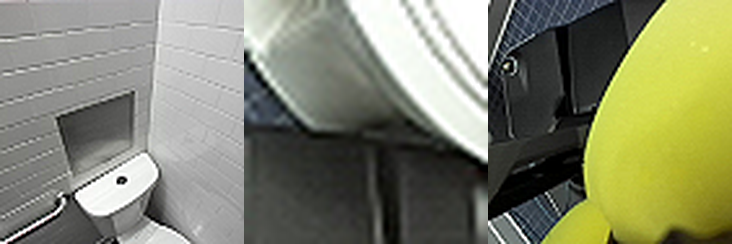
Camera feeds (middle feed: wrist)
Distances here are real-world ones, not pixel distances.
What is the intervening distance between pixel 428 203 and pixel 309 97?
0.281 metres

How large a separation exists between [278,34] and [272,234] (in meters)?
0.368

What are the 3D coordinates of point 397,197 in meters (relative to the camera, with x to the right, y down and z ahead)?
(0.038, 0.093, 0.681)

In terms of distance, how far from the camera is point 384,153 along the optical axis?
0.708m

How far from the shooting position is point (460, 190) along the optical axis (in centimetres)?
73.0

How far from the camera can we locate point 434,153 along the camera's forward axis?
28.51 inches

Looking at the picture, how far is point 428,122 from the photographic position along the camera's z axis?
1.942 ft

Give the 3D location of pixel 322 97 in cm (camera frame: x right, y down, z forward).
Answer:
(-6.5, -3.6, 85.5)

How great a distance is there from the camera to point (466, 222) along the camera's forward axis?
72.1 cm

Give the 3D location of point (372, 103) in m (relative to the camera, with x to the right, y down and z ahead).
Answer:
(0.010, -0.025, 0.816)

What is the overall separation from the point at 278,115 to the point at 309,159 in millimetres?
263

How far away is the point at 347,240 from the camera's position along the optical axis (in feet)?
2.162

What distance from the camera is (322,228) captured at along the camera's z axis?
0.648 meters

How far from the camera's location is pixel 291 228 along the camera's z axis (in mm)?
625

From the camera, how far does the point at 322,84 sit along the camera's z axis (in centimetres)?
83.7
